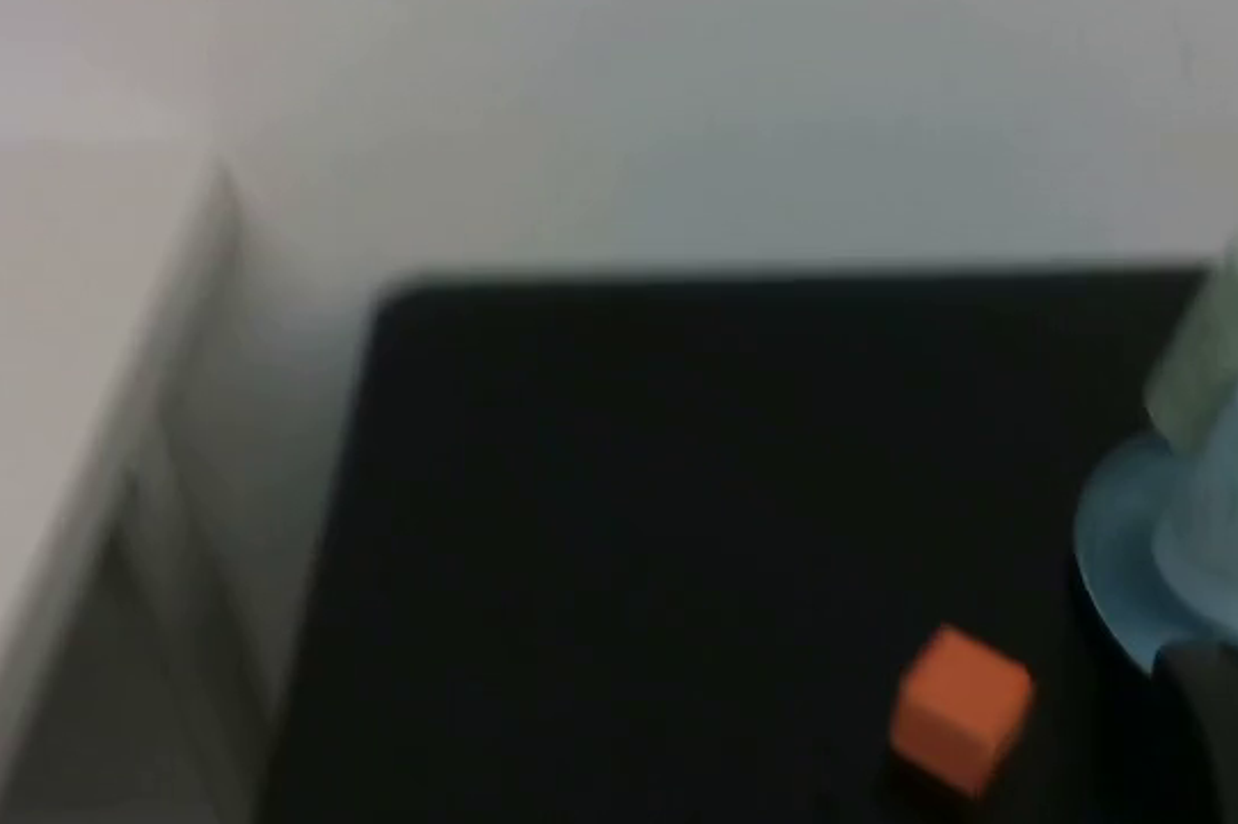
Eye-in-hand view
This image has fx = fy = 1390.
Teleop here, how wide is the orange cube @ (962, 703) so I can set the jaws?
around 0.043 metres

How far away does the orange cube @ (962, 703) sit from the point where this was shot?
around 0.470 metres

